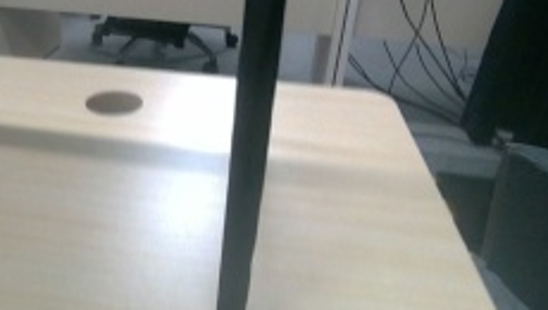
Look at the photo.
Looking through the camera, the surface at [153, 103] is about 17 in away.
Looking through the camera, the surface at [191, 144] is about 15 in away.
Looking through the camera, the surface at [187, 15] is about 63 in away.
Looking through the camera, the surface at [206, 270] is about 11 in away.
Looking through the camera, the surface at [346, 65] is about 67 in away.
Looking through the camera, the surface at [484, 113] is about 54 in away.
